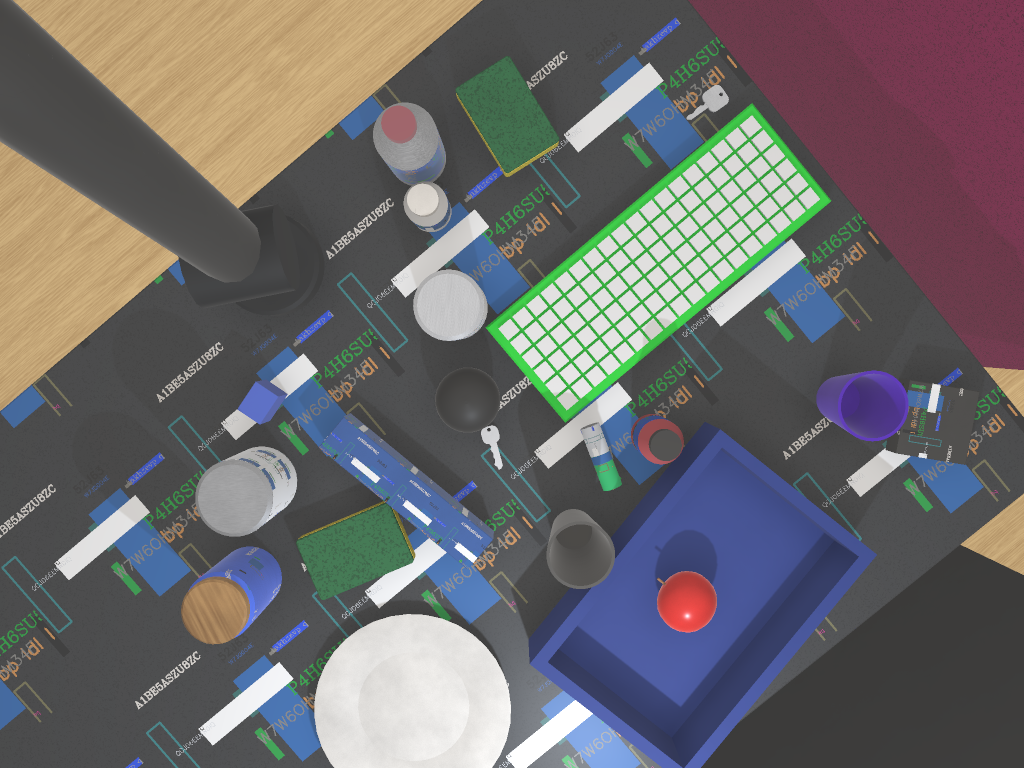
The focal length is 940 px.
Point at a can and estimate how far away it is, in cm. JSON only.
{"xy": [245, 491], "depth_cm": 89.5}
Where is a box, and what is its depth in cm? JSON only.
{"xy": [407, 490], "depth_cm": 96.4}
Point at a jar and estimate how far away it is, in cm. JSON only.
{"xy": [231, 595], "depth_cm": 88.0}
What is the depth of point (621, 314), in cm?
97.8
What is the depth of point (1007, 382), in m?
1.776
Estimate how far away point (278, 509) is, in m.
0.940
